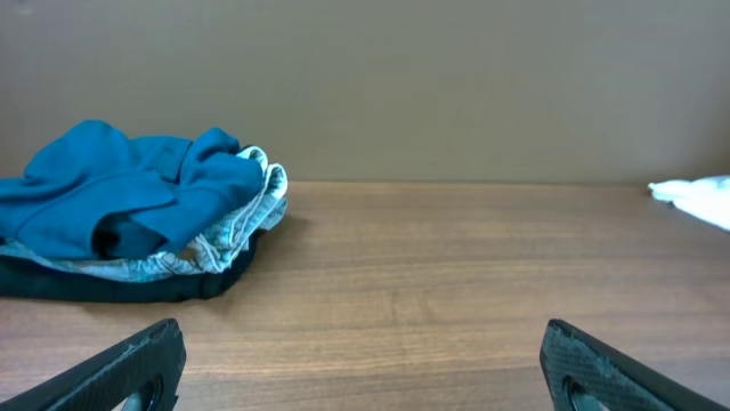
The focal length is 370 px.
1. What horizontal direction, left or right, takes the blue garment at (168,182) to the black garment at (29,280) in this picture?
left
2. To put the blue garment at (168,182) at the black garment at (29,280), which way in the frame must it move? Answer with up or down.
down
